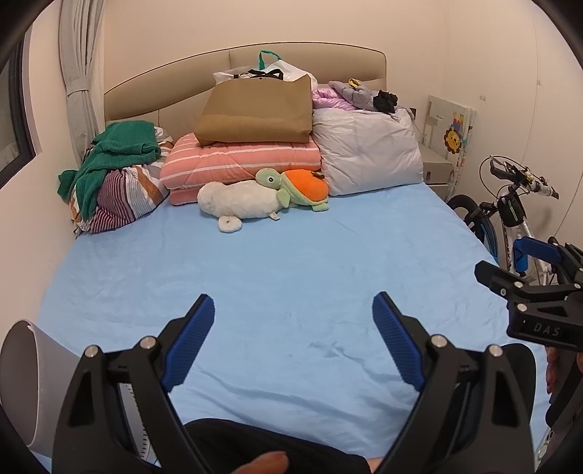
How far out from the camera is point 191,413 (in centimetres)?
29.3

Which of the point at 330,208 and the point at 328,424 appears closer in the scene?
the point at 328,424

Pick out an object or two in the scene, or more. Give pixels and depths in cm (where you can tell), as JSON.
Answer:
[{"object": "brown paper bag", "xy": [255, 109], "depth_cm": 70.7}, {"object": "white cylindrical bin", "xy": [22, 383]}, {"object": "white plush", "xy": [241, 202], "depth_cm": 67.7}, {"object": "grey plastic bag", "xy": [296, 71], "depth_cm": 83.4}, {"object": "light blue sheet", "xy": [292, 262], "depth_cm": 58.5}, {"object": "pink striped quilt", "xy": [241, 163], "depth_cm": 73.3}]

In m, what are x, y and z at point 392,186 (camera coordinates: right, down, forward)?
(0.421, -0.211, 0.867)

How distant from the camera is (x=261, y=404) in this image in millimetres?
321

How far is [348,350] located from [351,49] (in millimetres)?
1367

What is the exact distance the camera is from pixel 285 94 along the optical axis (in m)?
0.736

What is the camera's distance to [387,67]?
1.012 meters

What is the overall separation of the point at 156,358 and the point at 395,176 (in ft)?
3.020

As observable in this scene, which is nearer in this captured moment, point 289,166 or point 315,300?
point 315,300

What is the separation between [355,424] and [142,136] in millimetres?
1254

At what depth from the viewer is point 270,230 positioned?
0.681 meters

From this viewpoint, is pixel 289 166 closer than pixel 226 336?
No

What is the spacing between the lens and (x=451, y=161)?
1.184 m

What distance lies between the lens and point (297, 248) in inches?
24.55

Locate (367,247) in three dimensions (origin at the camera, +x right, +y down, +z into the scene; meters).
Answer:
(0.213, 0.031, 0.613)

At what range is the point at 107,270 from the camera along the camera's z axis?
566 mm

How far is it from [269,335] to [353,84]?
1.006 metres
